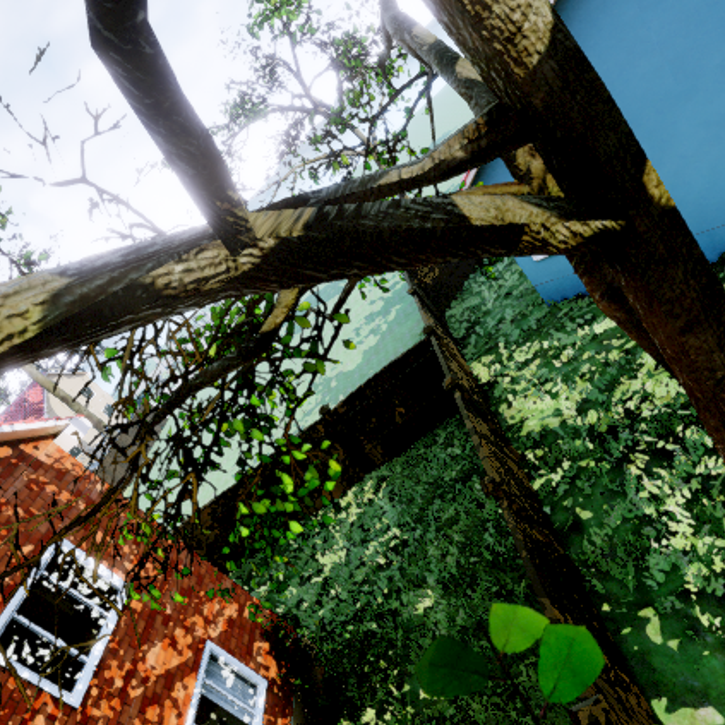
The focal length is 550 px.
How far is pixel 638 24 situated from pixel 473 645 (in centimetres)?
1084

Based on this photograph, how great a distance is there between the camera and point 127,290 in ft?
5.15

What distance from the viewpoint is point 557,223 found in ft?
8.45

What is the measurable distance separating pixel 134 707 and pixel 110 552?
2306mm

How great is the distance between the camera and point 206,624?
8.95 metres

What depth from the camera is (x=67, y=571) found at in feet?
25.3

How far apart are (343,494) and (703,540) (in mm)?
9289

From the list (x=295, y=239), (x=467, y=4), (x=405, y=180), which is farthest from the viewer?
(x=405, y=180)

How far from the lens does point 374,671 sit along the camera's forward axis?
31.9ft

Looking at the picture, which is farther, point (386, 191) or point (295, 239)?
point (386, 191)

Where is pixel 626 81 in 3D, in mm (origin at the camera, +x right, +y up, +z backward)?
(4862, 5147, -10699)

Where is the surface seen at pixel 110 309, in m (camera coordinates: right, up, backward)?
(-0.71, 0.15, -1.54)

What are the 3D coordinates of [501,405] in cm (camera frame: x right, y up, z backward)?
(338, -109, -1349)

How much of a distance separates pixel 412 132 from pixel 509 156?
259 ft

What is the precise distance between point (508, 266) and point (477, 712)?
14959 mm

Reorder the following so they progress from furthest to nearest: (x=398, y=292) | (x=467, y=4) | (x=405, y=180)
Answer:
(x=398, y=292) → (x=405, y=180) → (x=467, y=4)

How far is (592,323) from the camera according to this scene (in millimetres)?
13552

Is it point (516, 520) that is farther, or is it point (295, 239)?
point (516, 520)

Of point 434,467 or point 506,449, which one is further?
point 434,467

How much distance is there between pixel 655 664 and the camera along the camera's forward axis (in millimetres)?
6826

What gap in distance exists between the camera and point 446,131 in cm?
5591

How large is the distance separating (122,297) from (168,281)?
14 centimetres

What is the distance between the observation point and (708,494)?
8249 millimetres
